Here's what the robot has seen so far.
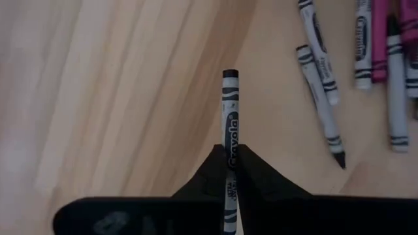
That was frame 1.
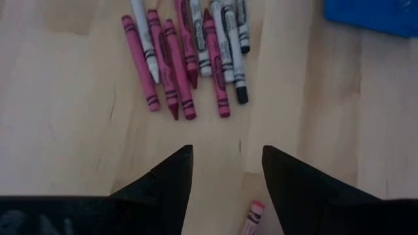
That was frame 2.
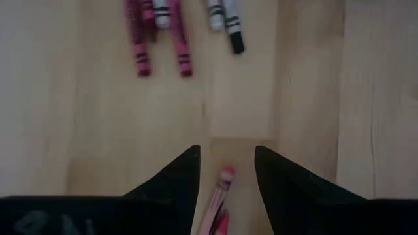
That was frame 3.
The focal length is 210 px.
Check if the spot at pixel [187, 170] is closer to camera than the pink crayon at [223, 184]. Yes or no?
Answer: yes
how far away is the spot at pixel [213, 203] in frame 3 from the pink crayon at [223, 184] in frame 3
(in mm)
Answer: Straight-line distance, the pink crayon at [223, 184] in frame 3 to the spot at pixel [213, 203] in frame 3: 15mm.
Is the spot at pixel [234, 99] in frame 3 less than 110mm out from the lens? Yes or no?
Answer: no
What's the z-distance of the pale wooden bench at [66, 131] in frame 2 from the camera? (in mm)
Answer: Measured from the camera, the pale wooden bench at [66, 131] in frame 2 is 154mm away.
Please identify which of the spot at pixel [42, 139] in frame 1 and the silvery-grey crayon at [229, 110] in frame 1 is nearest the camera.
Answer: Of the two, the spot at pixel [42, 139] in frame 1 and the silvery-grey crayon at [229, 110] in frame 1, the one nearest the camera is the silvery-grey crayon at [229, 110] in frame 1.
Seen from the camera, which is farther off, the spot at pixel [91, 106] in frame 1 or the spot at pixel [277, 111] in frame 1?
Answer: Of the spot at pixel [91, 106] in frame 1 and the spot at pixel [277, 111] in frame 1, the more remote from the camera is the spot at pixel [91, 106] in frame 1.
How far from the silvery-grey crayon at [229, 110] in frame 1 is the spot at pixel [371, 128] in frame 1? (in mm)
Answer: The actual distance between the spot at pixel [371, 128] in frame 1 and the silvery-grey crayon at [229, 110] in frame 1 is close to 115mm.
